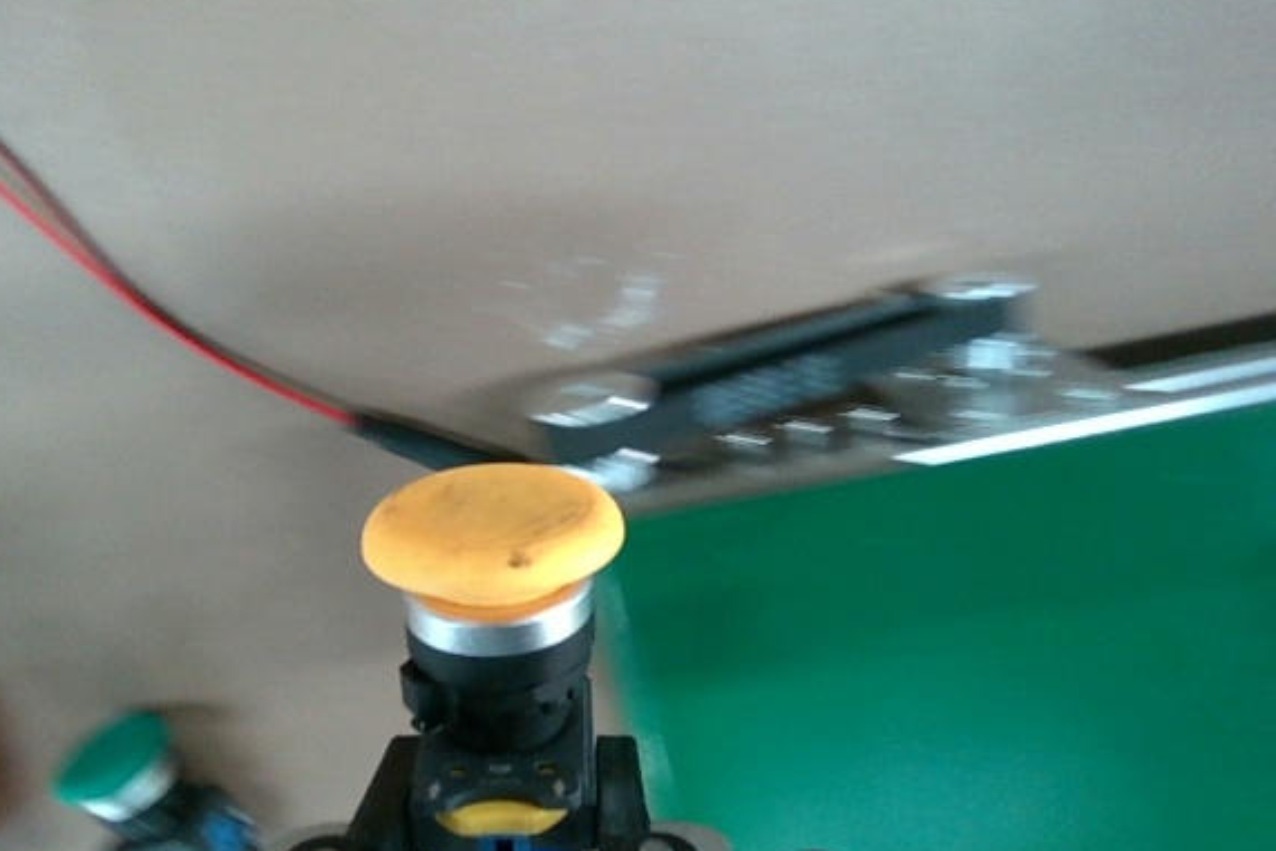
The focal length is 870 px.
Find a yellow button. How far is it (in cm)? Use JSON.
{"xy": [488, 537], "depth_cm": 12.5}
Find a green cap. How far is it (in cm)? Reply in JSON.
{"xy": [121, 771], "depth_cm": 28.8}
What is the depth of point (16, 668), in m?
0.306
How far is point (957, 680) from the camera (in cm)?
21.4
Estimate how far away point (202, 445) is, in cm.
26.9
